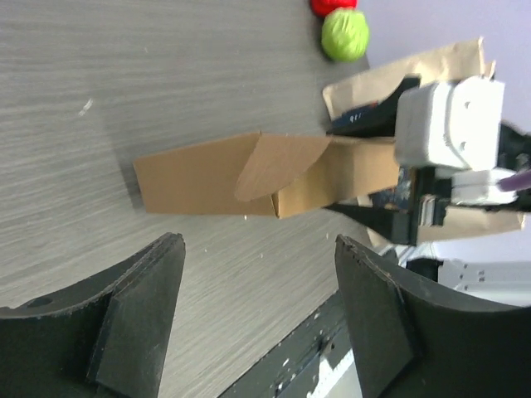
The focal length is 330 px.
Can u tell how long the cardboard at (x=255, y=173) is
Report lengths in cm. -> 30.4
